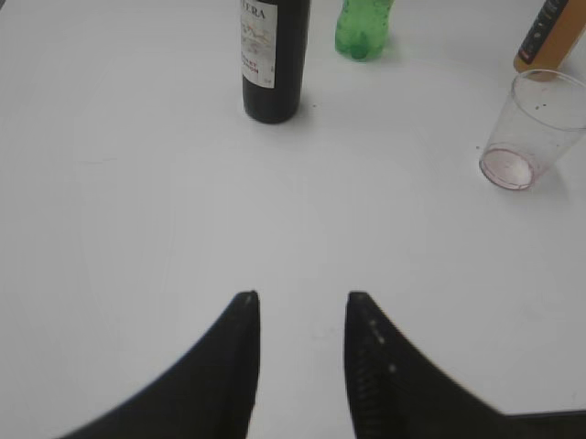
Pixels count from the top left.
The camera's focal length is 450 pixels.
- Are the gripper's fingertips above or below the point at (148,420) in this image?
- Above
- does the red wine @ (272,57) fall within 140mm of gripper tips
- No
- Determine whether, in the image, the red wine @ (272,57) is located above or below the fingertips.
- Above
